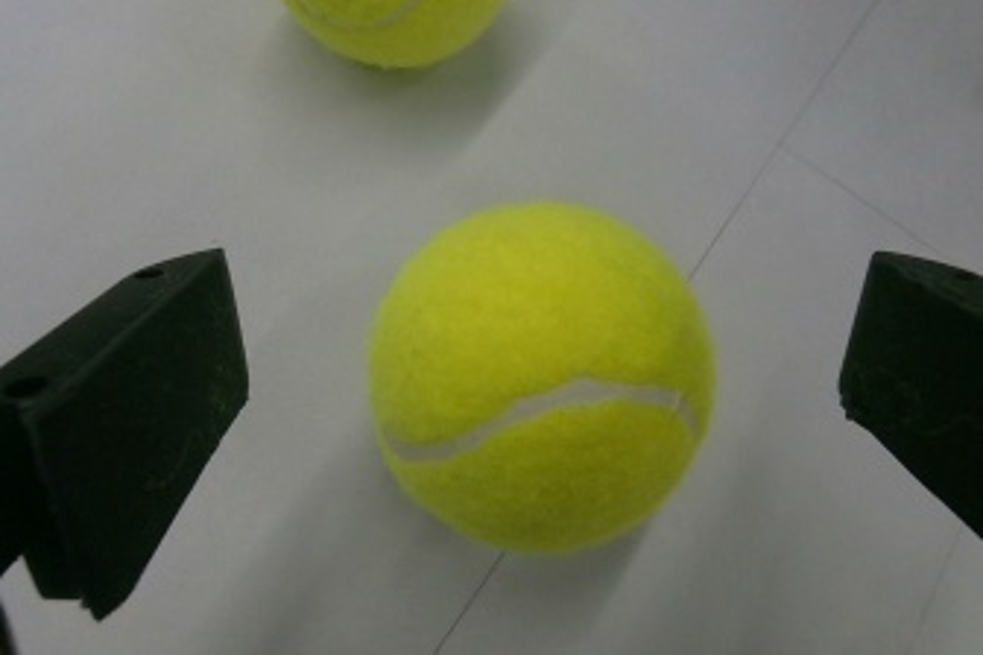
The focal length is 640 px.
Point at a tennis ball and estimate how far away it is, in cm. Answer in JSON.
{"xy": [542, 352], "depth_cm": 9.5}
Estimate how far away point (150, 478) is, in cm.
7.2
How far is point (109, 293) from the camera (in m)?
0.08
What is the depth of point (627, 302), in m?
0.10
